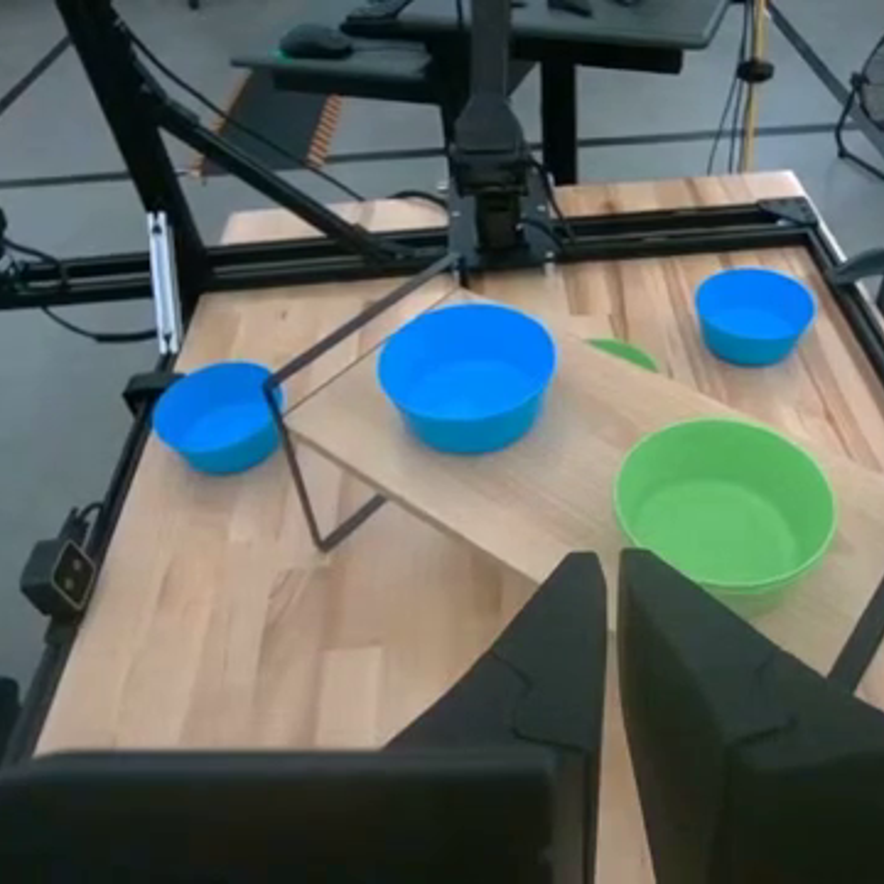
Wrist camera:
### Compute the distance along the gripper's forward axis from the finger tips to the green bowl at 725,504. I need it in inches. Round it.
around 13 in

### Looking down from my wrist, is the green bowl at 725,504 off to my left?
nope

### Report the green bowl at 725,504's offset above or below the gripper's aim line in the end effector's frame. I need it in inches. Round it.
6 in down

